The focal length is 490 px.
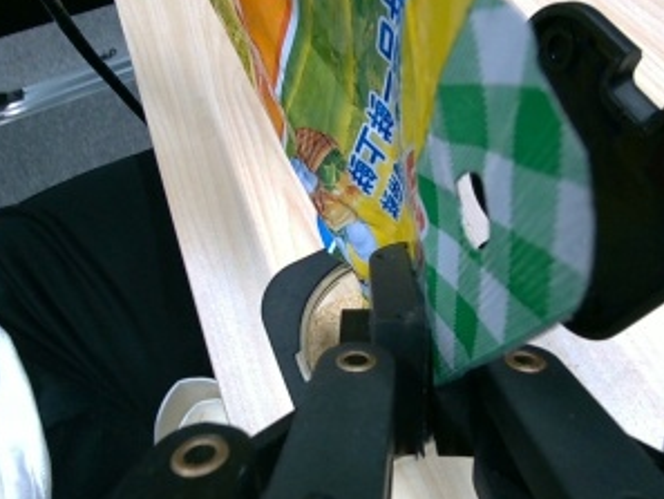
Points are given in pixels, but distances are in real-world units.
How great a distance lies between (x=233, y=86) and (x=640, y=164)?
285 mm

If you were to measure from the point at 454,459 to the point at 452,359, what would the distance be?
163 mm

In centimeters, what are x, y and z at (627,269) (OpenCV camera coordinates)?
(7.2, 0.5, 11.2)

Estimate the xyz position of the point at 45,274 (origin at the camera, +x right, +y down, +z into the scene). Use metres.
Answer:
(-0.208, 0.018, 0.371)

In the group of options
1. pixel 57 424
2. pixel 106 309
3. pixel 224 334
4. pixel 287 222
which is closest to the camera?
pixel 224 334

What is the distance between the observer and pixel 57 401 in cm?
31.4

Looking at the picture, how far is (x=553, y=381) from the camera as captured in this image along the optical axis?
0.065m

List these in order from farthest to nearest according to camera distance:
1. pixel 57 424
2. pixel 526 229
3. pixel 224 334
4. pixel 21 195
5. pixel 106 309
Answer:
pixel 21 195, pixel 106 309, pixel 57 424, pixel 224 334, pixel 526 229

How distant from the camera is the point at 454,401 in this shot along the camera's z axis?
0.078m

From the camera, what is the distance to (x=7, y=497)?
273 millimetres

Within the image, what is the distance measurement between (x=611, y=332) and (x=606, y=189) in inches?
1.54

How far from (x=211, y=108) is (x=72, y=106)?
1099mm

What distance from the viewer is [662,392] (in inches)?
8.26

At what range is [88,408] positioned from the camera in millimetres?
327

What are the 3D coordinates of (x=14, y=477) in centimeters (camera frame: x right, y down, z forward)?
(-17.4, 12.6, 27.9)

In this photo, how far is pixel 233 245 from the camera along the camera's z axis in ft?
0.924

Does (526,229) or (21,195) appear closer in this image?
(526,229)

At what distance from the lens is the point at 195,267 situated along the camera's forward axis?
0.279 meters

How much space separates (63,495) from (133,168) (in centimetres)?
25.9

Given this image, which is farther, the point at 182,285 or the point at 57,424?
the point at 182,285

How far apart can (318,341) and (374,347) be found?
9.4 centimetres

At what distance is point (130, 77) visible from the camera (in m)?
1.247

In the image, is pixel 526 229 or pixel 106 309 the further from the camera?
pixel 106 309
